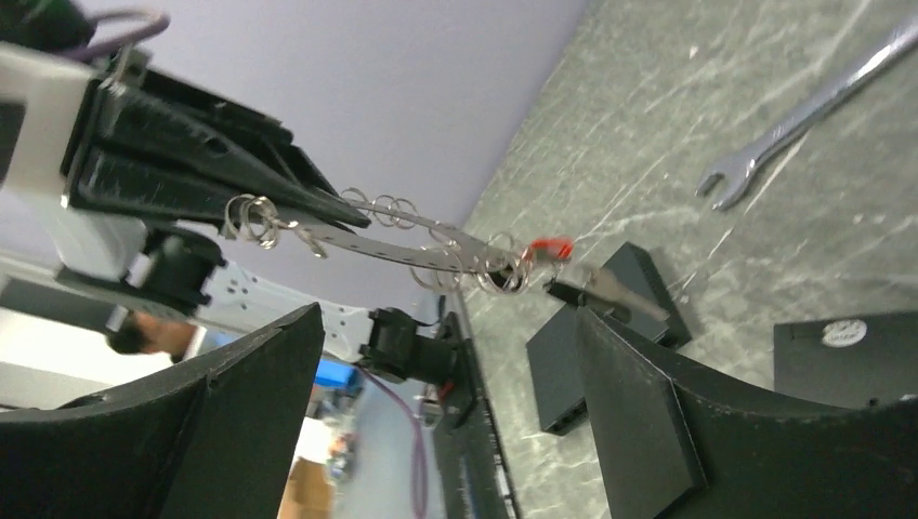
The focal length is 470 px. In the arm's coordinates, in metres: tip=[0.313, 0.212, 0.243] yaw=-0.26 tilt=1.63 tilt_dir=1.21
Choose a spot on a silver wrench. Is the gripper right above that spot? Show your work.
Silver wrench: pixel (737, 167)
Where the gripper would land: (855, 472)
Error right in the picture ~ 0.044 m, after correcting for the viewing angle (in raw pixels, the point is left of the landing spot)
Error up in the picture ~ 0.209 m
Picture right, in the arm's axes = (cos(yaw), sin(yaw)) = (cos(-0.26), sin(-0.26)) = (0.966, -0.257)
Picture up, in the arm's axes = (-sin(yaw), cos(yaw)) = (0.257, 0.966)
Move = error right * picture right + error up * picture up = 0.044 * (0.966, -0.257) + 0.209 * (0.257, 0.966) = (0.096, 0.191) m
Goal = tip + move = (0.313, 0.212) + (0.096, 0.191) = (0.409, 0.403) m
Length of the move = sqrt(0.096**2 + 0.191**2) = 0.214 m
Lined up (within 0.02 m)? 0.214 >= 0.02, so no
